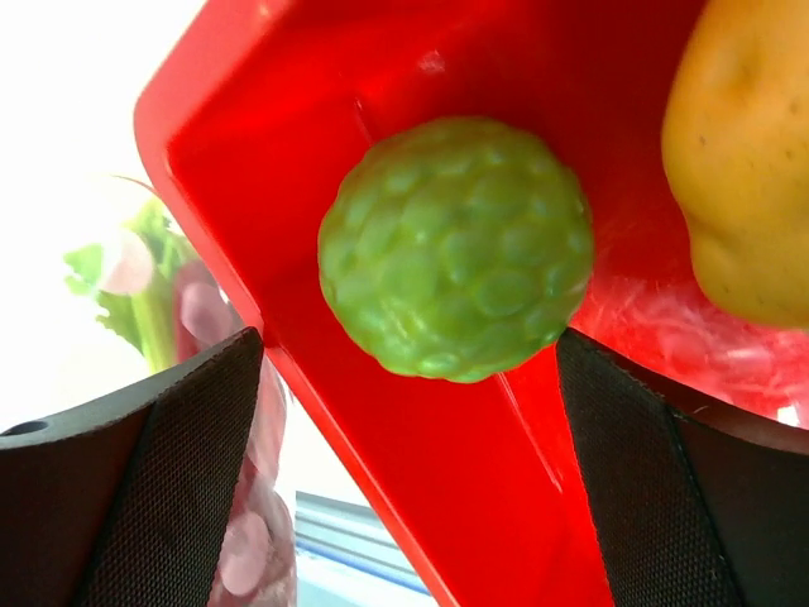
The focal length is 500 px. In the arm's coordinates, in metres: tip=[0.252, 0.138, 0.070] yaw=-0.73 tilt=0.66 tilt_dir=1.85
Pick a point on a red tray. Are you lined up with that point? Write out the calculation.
Red tray: at (273, 94)
Spot straight below the gripper: (486, 288)
Gap right in the picture ≈ -0.047 m
Gap up in the picture ≈ 0.071 m
Picture right, in the arm's axes = (cos(yaw), sin(yaw)) = (cos(-0.73), sin(-0.73)) = (0.745, -0.667)
Picture up, in the arm's axes = (-sin(yaw), cos(yaw)) = (0.667, 0.745)
Move = gap right * picture right + gap up * picture up = -0.047 * (0.745, -0.667) + 0.071 * (0.667, 0.745) = (0.012, 0.084) m
Target = tip + move = (0.252, 0.138) + (0.012, 0.084) = (0.264, 0.222) m
Length of the move = sqrt(0.012^2 + 0.084^2) = 0.085 m
Lined up (within 0.02 m)? 0.085 >= 0.02, so no
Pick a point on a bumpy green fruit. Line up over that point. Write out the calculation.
Bumpy green fruit: at (456, 247)
Spot straight below the gripper: (486, 288)
Gap right in the picture ≈ 0.019 m (measured in the arm's xy plane; from this camera angle, the point appears left of the landing spot)
Gap up in the picture ≈ 0.045 m
Picture right, in the arm's axes = (cos(yaw), sin(yaw)) = (cos(-0.73), sin(-0.73)) = (0.745, -0.667)
Picture up, in the arm's axes = (-sin(yaw), cos(yaw)) = (0.667, 0.745)
Move = gap right * picture right + gap up * picture up = 0.019 * (0.745, -0.667) + 0.045 * (0.667, 0.745) = (0.044, 0.021) m
Target = tip + move = (0.252, 0.138) + (0.044, 0.021) = (0.296, 0.159) m
Length of the move = sqrt(0.044^2 + 0.021^2) = 0.049 m
Lined up before moving (within 0.02 m)? 0.049 >= 0.02, so no
